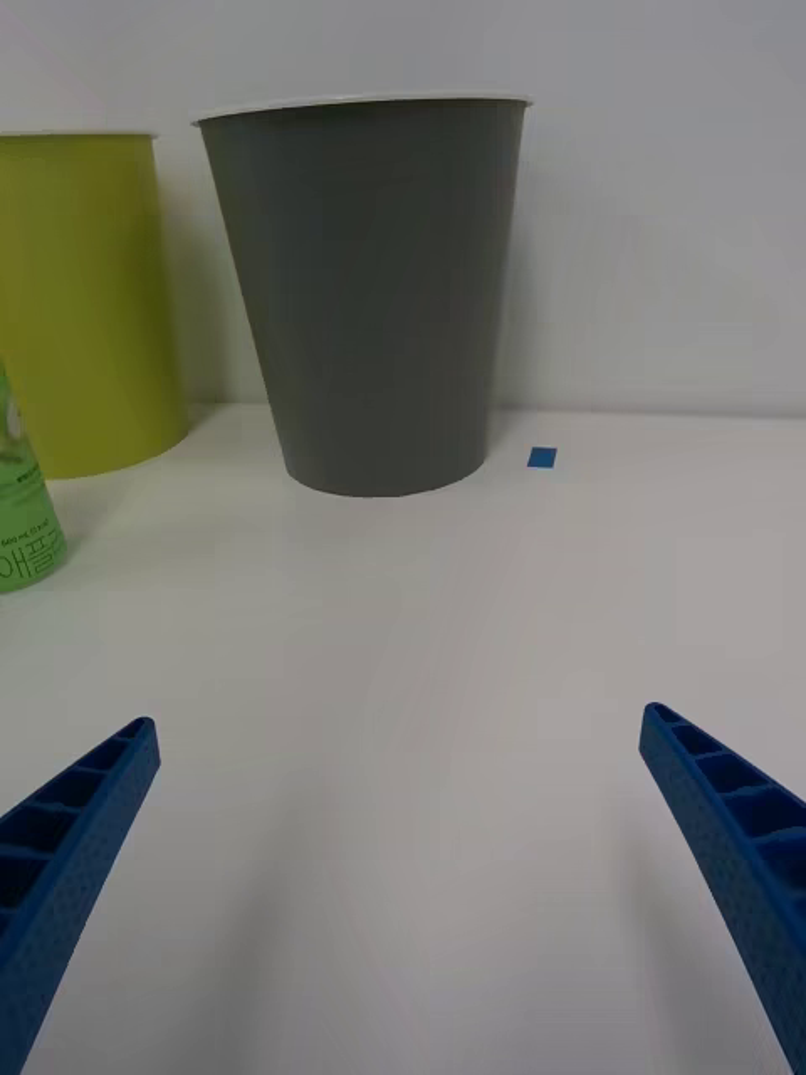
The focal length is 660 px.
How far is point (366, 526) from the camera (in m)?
0.423
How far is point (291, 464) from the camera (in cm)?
48.7
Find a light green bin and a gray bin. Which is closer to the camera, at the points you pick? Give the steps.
Light green bin: pixel (86, 293), depth ~ 45.1 cm
Gray bin: pixel (373, 286), depth ~ 37.8 cm
Comparison: 37.8 < 45.1
Answer: gray bin
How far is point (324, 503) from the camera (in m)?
0.455
